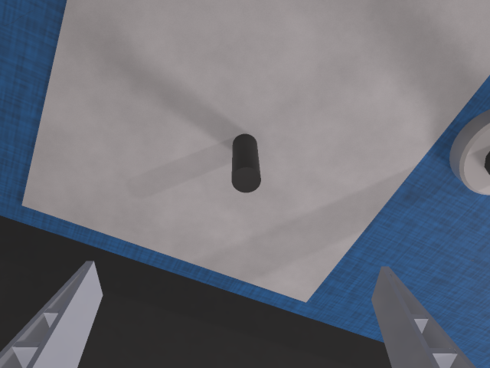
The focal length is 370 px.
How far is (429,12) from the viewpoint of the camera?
0.311 metres

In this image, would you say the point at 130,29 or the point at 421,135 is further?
the point at 421,135

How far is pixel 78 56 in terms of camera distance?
0.325m

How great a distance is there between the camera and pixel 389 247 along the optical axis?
0.446 metres

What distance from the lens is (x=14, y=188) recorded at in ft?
1.296

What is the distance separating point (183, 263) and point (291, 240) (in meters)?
0.134

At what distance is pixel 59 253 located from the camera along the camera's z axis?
0.794 metres

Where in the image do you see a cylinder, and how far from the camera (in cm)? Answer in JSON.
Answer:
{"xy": [245, 164], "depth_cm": 30.9}

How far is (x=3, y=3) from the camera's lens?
1.001 ft

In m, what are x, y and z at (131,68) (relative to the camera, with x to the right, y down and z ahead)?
(-0.101, -0.103, 0.330)

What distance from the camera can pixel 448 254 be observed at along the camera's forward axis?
0.453m

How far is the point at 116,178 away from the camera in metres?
0.387

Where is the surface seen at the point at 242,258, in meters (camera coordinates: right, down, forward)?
(-0.003, 0.090, 0.447)

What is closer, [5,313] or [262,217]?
[262,217]

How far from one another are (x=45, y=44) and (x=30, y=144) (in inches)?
4.04

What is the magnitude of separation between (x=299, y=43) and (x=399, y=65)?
9.3cm

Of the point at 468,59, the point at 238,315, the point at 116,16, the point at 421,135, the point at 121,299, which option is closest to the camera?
the point at 116,16

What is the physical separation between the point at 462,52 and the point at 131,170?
1.087 feet
